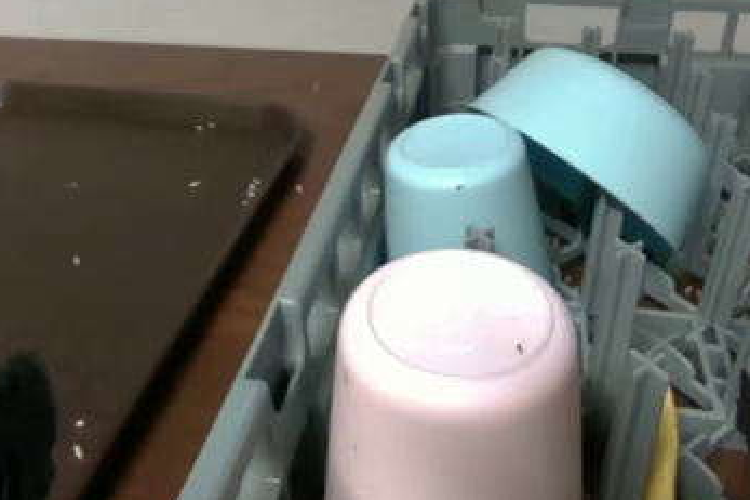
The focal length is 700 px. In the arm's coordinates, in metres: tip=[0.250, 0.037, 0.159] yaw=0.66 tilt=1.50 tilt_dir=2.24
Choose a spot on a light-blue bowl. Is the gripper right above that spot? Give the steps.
Light-blue bowl: at (586, 111)
Where the gripper would land: below the image
Gap right in the image ≈ 0.080 m
Gap up in the image ≈ 0.198 m
Image right, in the arm's axes = (cos(yaw), sin(yaw)) = (cos(0.66), sin(0.66)) = (0.790, 0.613)
Image up, in the arm's axes = (-sin(yaw), cos(yaw)) = (-0.613, 0.790)
Move = gap right · image right + gap up · image up = 0.080 · (0.790, 0.613) + 0.198 · (-0.613, 0.790) = (-0.058, 0.205) m
Goal = tip + move = (0.250, 0.037) + (-0.058, 0.205) = (0.192, 0.242) m
Distance to move = √((-0.058)² + 0.205²) = 0.213 m
Lined up (within 0.02 m)? 0.213 ≥ 0.02, so no
